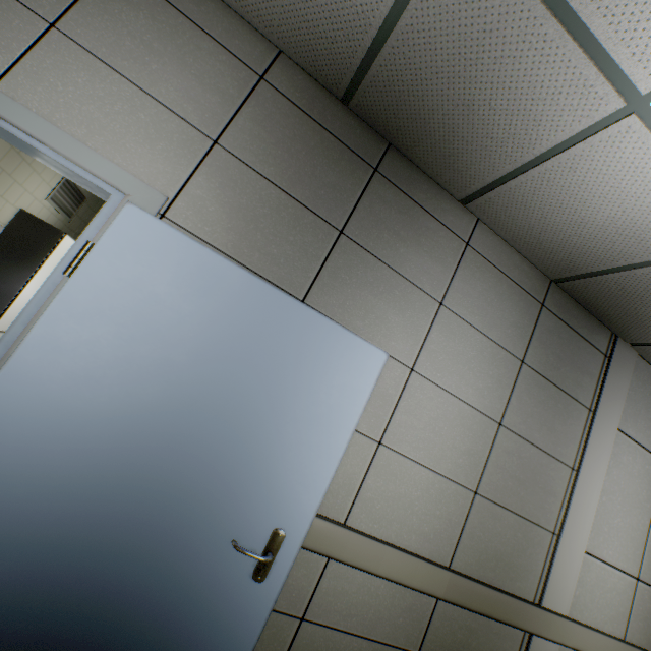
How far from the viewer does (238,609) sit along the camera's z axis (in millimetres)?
1405

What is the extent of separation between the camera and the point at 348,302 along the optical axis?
1915 mm

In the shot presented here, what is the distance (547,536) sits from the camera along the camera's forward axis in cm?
235

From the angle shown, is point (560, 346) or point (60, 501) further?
point (560, 346)

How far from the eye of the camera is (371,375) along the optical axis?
1.69 metres

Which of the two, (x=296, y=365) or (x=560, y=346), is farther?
(x=560, y=346)

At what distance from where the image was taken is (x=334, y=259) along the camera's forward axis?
1.90 m

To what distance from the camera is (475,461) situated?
2.16 m

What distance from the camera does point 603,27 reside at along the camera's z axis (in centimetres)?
118

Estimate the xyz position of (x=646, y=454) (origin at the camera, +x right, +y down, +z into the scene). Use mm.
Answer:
(2779, 1114, 2818)

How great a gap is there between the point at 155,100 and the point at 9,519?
1.92 meters

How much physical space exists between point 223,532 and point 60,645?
66 cm

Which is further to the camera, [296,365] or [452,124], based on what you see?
[452,124]

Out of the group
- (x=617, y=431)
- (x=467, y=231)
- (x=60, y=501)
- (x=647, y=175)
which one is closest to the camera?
(x=60, y=501)

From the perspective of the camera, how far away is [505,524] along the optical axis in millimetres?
2219

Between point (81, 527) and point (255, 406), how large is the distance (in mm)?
797

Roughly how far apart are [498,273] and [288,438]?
1874 mm

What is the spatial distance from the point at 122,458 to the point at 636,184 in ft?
8.81

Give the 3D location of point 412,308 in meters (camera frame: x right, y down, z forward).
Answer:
(0.55, -0.11, 2.07)

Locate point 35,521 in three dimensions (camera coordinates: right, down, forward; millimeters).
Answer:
(-1112, 750, 1246)

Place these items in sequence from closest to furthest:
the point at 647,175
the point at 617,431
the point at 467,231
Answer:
1. the point at 647,175
2. the point at 467,231
3. the point at 617,431

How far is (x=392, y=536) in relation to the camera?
75.5 inches

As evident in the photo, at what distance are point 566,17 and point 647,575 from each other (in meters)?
3.99
